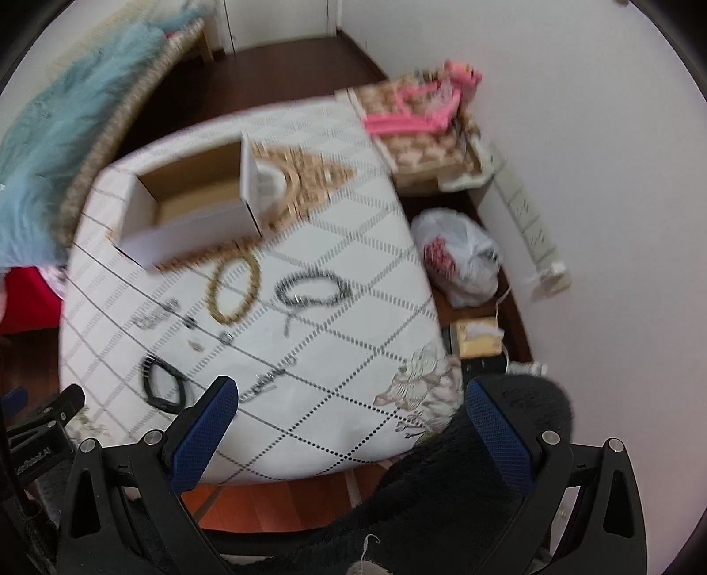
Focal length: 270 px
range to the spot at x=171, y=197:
32 centimetres
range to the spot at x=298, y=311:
28 centimetres
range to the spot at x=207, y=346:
26 centimetres
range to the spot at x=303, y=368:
26 centimetres
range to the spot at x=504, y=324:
72 centimetres
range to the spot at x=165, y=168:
27 centimetres
